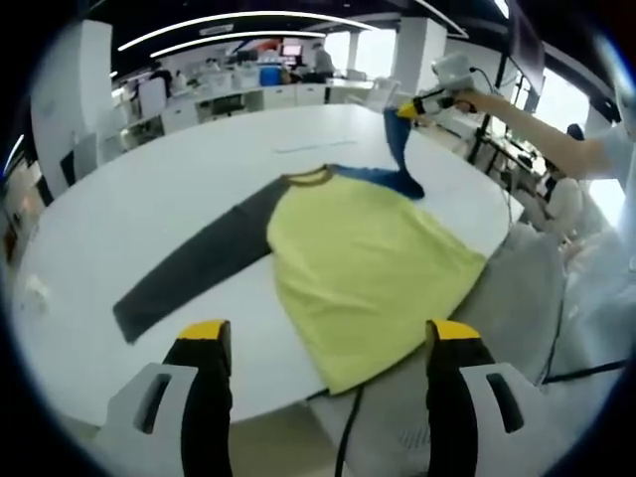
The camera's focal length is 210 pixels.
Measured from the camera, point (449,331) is 3.4 inches away.
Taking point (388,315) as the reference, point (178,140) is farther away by 17.0 inches.
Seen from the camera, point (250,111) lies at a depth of 98.1 inches.
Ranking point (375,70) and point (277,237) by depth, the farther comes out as point (375,70).
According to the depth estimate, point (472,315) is 10.4 inches from the camera.
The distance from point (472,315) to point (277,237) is 13.9 inches.
